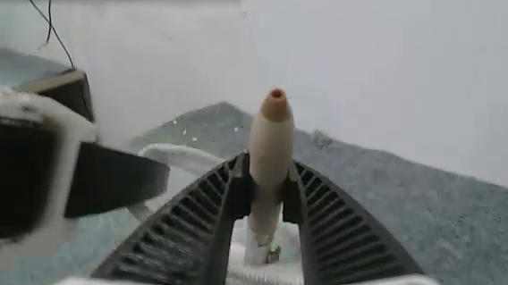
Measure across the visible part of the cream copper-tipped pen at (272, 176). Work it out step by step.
True size ~ 1.0 cm
Opposite edges: (251, 175), (285, 177)
Size in pixels = sqrt((285 - 251)**2 + (177 - 175)**2) = 34 px
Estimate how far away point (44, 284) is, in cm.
37.2
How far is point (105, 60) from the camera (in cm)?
108.2
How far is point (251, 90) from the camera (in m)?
0.716
